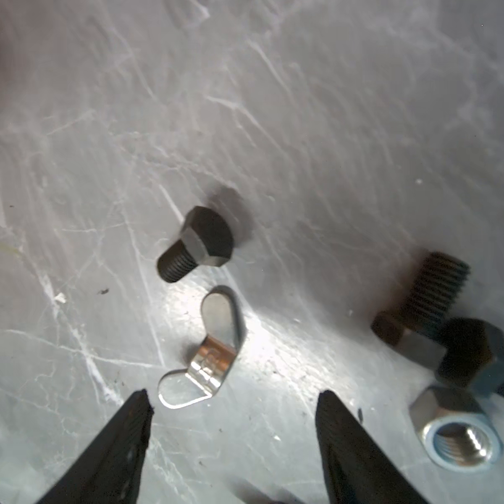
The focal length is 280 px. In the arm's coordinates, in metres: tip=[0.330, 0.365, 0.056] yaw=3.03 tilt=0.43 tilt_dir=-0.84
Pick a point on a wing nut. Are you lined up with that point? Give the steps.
Wing nut: at (210, 352)
Going straight down, the gripper lands at: (256, 346)
Error right in the picture ≈ -0.017 m
Error up in the picture ≈ 0.001 m
Picture right, in the arm's axes = (cos(yaw), sin(yaw)) = (cos(3.03), sin(3.03)) = (-0.994, 0.111)
Picture up, in the arm's axes = (-sin(yaw), cos(yaw)) = (-0.111, -0.994)
Move = error right × picture right + error up × picture up = -0.017 × (-0.994, 0.111) + 0.001 × (-0.111, -0.994) = (0.017, -0.003) m
Target = tip + move = (0.330, 0.365) + (0.017, -0.003) = (0.347, 0.362) m
Distance to move = √(0.017² + (-0.003)²) = 0.017 m
Lined up (within 0.02 m)? 0.017 < 0.02, so yes
